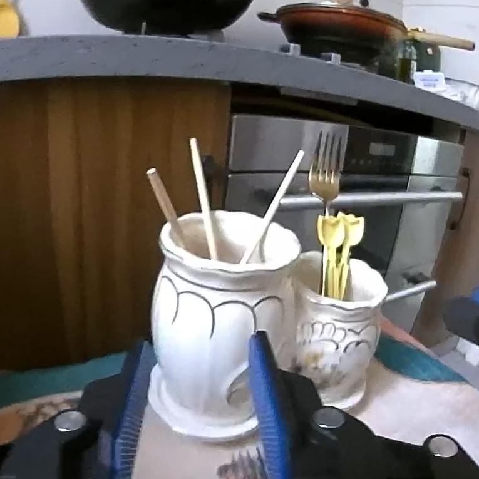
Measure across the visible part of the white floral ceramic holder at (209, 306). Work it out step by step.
True size ≈ 8.9 cm
Edges: (151, 321), (294, 330)
Size in pixels = sqrt((294 - 151)^2 + (330 - 321)^2) = 143 px
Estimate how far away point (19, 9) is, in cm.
70.8
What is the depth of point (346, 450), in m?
0.068
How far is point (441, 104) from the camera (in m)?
0.567
